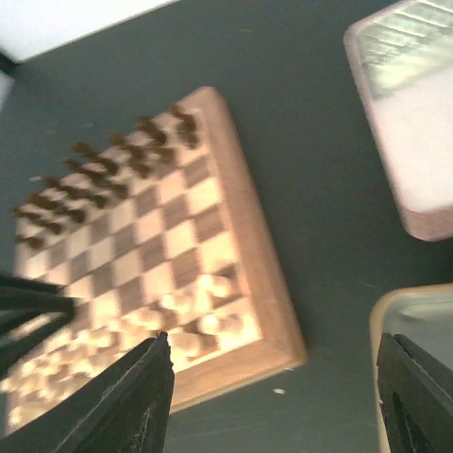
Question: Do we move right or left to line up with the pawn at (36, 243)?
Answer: left

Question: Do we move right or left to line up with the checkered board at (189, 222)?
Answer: left

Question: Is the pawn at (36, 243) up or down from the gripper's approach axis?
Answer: down

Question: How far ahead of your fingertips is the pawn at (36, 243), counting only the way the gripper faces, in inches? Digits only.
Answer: 11.2

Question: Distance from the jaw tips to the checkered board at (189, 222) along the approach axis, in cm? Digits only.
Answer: 22.2

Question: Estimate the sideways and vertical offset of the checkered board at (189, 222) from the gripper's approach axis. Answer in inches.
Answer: 2.9 to the left, then 2.6 down

